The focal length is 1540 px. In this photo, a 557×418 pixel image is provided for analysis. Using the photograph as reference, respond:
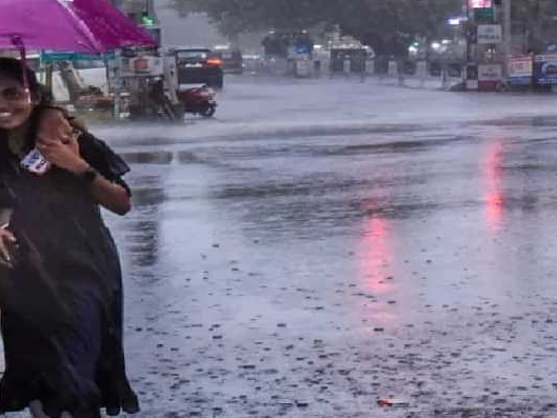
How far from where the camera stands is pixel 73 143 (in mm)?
4756

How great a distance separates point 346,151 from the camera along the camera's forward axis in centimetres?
2098

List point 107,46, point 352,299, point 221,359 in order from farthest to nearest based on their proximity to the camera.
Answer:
point 352,299
point 221,359
point 107,46

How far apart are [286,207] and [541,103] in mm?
23759

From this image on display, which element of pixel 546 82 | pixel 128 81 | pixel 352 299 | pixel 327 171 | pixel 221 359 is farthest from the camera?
pixel 546 82

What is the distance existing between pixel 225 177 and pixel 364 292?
836cm

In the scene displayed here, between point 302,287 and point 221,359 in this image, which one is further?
point 302,287

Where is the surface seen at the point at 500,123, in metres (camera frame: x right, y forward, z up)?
(3.90, 27.12, 1.50)

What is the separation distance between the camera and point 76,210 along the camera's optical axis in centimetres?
482

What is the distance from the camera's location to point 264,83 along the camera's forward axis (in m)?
68.1

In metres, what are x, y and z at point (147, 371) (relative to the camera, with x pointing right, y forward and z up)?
(-0.58, 6.90, -0.73)

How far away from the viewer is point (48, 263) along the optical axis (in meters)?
4.78

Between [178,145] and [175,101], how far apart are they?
11061mm

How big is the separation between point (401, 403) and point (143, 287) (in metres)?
3.42

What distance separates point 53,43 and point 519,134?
19.7 metres

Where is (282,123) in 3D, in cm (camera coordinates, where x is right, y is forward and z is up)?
(8, 3026, 167)

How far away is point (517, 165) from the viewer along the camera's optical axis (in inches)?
693

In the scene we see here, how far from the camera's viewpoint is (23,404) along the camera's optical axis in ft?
15.8

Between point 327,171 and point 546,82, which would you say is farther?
point 546,82

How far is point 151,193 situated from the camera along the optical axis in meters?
15.5

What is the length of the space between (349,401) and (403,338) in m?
1.38

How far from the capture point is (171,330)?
26.0 ft

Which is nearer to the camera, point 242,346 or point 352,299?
point 242,346
